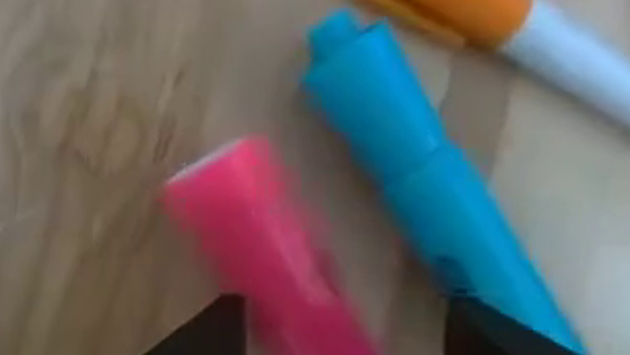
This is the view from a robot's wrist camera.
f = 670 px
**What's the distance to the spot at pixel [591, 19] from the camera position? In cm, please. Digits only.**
14.1

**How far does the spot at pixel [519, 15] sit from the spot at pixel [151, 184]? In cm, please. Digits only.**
7.2

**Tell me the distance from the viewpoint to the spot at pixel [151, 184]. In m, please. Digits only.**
0.116

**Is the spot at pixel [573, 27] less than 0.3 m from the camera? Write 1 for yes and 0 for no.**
1

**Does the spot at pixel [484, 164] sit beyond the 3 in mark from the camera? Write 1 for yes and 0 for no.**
1

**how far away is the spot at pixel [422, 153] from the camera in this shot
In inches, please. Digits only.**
4.5

